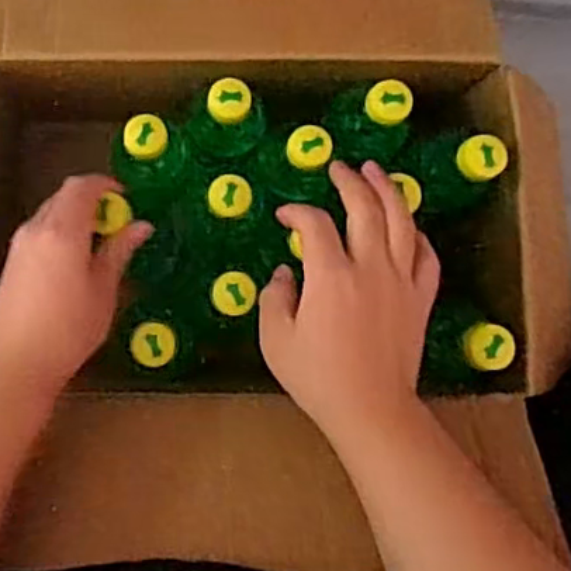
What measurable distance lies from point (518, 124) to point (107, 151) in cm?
29.6

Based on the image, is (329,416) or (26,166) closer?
(329,416)

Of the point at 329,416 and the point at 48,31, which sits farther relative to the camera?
the point at 48,31

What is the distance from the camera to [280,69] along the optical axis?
623mm

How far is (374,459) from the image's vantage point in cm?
49.0

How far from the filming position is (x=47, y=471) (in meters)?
0.497

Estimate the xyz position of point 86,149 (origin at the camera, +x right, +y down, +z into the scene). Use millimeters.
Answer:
(-149, -101, 610)

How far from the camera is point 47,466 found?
0.497 m

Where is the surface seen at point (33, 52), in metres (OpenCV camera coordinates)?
(-0.182, -0.167, 0.573)

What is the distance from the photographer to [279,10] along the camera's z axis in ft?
2.041

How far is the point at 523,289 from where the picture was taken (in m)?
0.603

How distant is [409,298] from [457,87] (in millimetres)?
175

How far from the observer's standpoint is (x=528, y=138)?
1.978 ft

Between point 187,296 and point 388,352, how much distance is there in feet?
0.630

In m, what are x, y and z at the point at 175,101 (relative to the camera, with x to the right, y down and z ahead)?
(-0.083, -0.139, 0.619)

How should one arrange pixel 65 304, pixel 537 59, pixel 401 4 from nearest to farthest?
1. pixel 65 304
2. pixel 401 4
3. pixel 537 59

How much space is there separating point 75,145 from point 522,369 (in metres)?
0.348

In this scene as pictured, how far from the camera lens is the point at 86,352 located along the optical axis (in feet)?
1.691

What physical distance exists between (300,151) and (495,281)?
6.67 inches

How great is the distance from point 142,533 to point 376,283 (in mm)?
199

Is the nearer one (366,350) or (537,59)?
(366,350)

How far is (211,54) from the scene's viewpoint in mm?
615

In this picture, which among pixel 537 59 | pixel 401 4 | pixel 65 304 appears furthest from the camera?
pixel 537 59
